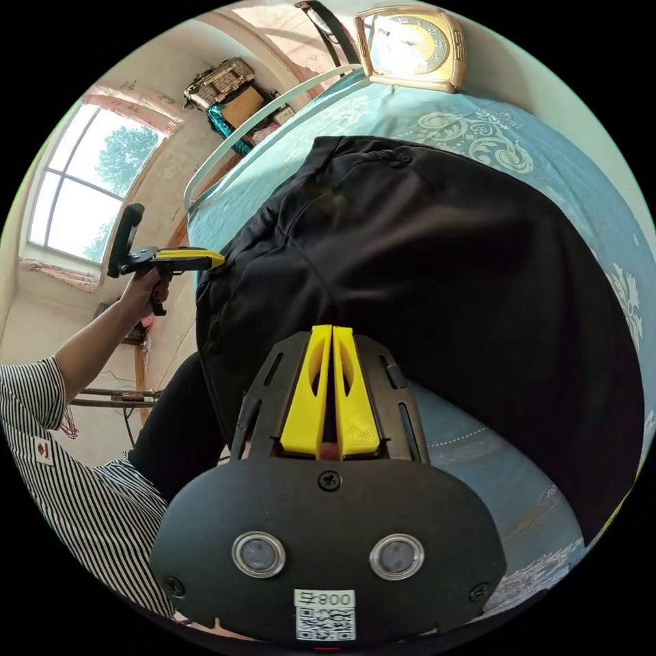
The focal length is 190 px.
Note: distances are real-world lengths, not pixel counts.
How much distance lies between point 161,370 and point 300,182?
303.3cm

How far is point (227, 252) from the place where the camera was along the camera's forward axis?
0.354m

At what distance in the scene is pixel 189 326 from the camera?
167.4 centimetres

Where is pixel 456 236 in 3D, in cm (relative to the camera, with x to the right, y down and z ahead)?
(14.0, -10.9, 16.8)

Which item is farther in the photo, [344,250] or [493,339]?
[344,250]

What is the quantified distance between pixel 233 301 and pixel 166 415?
278 mm

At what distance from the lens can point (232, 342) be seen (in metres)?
0.297

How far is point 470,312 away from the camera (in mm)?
164

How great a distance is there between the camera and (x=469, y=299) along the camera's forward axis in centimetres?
16.5

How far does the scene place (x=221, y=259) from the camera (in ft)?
1.033

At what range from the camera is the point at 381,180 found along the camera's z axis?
0.723 feet

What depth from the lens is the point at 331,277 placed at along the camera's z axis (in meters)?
0.215

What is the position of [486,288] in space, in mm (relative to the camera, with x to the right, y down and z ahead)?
(162, -49, 157)

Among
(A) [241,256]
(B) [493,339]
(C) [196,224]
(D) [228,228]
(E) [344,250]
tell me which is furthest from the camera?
(C) [196,224]

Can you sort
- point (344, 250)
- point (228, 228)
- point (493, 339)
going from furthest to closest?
point (228, 228), point (344, 250), point (493, 339)

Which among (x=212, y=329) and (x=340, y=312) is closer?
(x=340, y=312)

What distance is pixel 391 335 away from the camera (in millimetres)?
191

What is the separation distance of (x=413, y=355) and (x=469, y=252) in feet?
0.425

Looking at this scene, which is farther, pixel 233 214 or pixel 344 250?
pixel 233 214

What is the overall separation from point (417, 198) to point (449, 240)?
0.249 feet

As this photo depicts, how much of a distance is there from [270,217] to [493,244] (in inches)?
13.34

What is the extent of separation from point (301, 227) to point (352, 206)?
8.4 cm

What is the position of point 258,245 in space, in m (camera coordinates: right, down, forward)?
(-0.126, -0.155, 0.300)
